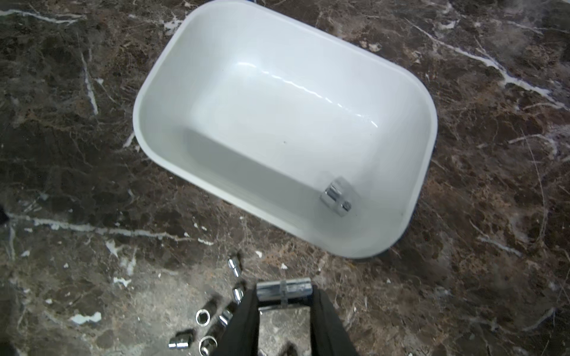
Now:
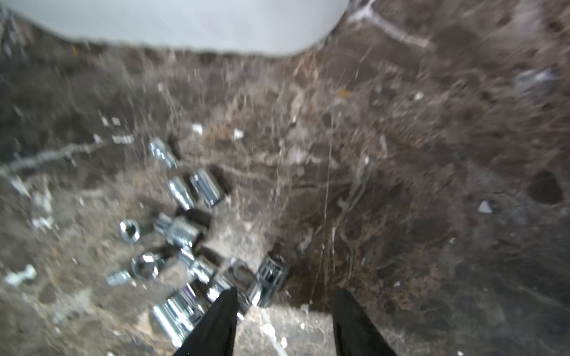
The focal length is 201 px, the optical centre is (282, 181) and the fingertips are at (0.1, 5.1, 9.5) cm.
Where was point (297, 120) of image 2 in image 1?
[321, 270]
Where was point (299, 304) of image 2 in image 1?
out of view
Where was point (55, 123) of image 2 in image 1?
[157, 212]
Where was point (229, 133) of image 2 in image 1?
[279, 264]
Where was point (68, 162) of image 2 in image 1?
[158, 243]
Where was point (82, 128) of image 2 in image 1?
[177, 224]
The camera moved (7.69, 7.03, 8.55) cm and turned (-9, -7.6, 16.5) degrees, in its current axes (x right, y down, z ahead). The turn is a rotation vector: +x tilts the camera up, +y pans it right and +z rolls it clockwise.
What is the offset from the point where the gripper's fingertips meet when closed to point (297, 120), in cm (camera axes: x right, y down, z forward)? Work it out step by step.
Match in image 1: (321, 270)
Lens distortion: small, but non-square pixels can throw off triangulation
Depth by eye ≈ 12.4 cm
Right of the camera ≈ 0.9 cm
Down from the camera ≈ -3.6 cm
From the fingertips = (right, down, depth) - fingertips = (0.9, -3.6, 12.4) - (0.1, 5.1, 9.5) = (0.8, -8.7, 2.9) cm
Between the fingers? no
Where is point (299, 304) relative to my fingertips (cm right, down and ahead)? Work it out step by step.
Match in image 1: out of view, so can't triangulate
Depth by eye ≈ 12.2 cm
Right of the camera ≈ 1.0 cm
Down from the camera ≈ 7.0 cm
From the fingertips = (right, down, depth) - fingertips = (1.0, 7.0, 12.2) - (0.1, 5.1, 9.5) = (0.9, 1.9, 2.7) cm
Between the fingers? no
